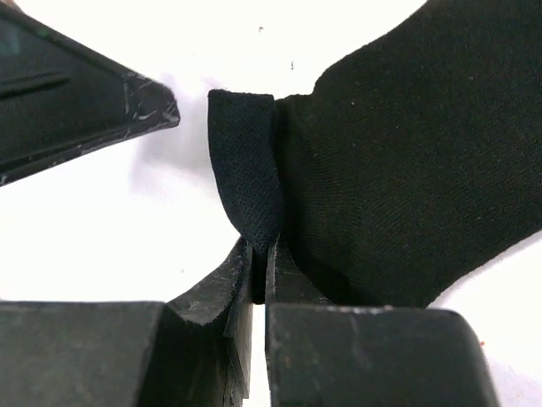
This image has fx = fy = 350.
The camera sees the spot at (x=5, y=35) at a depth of 3.8 inches.
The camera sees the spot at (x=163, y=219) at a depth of 7.6 inches.
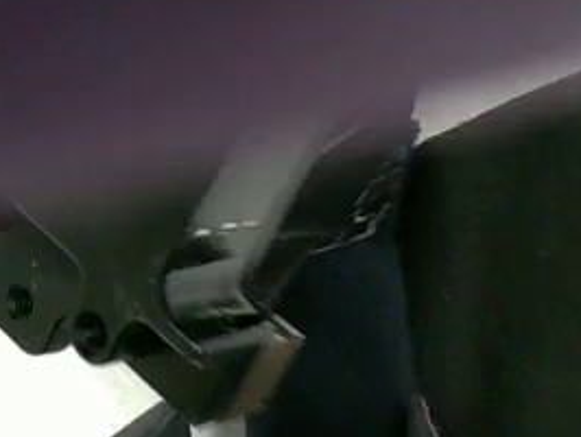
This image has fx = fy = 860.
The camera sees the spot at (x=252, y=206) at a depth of 2.7 inches.
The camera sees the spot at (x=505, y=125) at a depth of 7.1 inches.
